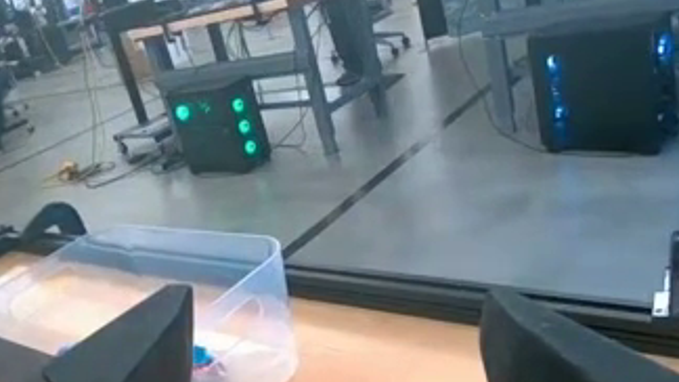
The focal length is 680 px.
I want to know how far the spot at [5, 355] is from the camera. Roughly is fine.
15 in.

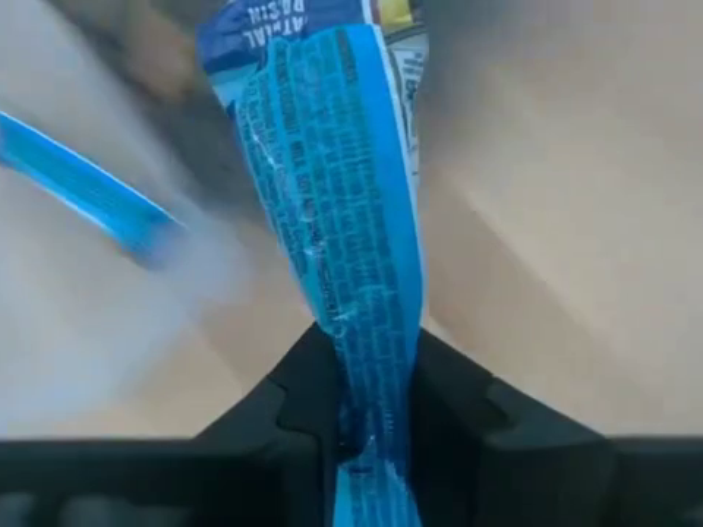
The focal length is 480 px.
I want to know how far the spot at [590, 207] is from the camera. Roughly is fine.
9 in.

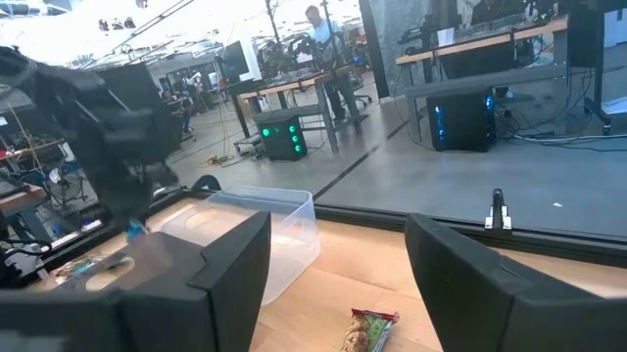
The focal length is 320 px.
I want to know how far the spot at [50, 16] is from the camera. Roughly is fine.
162 in.

